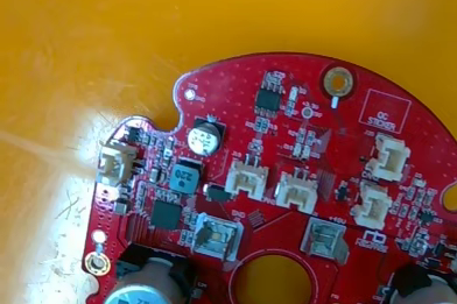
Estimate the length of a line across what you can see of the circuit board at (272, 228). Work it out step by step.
Physical size ≈ 7.1 cm
Opposite edges: (107, 145), (388, 286)
Apparent size = √((388 - 107)² + (286 - 145)²) = 314 px
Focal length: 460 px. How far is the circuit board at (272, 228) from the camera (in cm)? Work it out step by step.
Distance = focal length × physical size / apparent size = 460 × 7.1 / 314 = 10.4 cm
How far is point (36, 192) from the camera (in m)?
0.111
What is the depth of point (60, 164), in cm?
11.0
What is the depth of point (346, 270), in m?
0.108
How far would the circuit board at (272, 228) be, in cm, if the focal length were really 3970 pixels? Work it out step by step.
Distance = focal length × physical size / apparent size = 3970 × 7.1 / 314 = 89.8 cm
